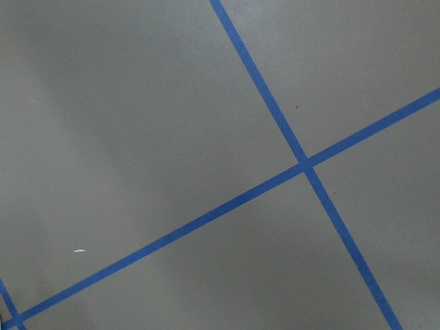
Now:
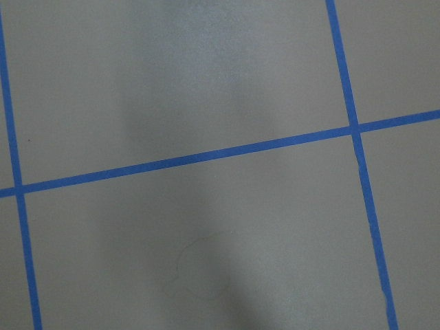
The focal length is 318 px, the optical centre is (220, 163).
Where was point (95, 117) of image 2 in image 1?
[363, 54]
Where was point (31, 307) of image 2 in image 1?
[366, 288]
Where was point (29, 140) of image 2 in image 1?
[294, 108]
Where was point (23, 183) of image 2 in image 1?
[305, 156]
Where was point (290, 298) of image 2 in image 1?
out of view
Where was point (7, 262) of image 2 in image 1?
[318, 248]
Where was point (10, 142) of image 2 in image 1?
[273, 118]
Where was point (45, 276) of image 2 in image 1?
[368, 249]
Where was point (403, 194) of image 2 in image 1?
out of view
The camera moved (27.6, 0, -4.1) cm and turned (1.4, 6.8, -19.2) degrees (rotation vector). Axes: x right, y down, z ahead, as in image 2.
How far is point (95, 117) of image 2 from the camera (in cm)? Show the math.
In image 1: (363, 54)
Lens distortion: small
Corrected for the turn = (363, 54) rotated by (-1.4, -6.8, 19.2) degrees = (344, 112)
Disparity in x = 344 - 95 = 249 px
Pixels from centre = 344 - 220 = 124 px
Depth = (focal length × move right - pixels from centre × move ahead) / disparity = (318 × 27.6 - 124 × (-4.1)) / 249 = (8776.8 - (-508.4)) / 249 = 9285.2 / 249 = 37.3 cm
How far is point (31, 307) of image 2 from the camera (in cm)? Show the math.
In image 1: (366, 288)
Lens distortion: small
Corrected for the turn = (366, 288) rotated by (-1.4, -6.8, 19.2) degrees = (276, 326)
Disparity in x = 276 - 31 = 245 px
Pixels from centre = 276 - 220 = 56 px
Depth = (focal length × move right - pixels from centre × move ahead) / disparity = (318 × 27.6 - 56 × (-4.1)) / 245 = (8776.8 - (-229.6)) / 245 = 9006.4 / 245 = 36.8 cm
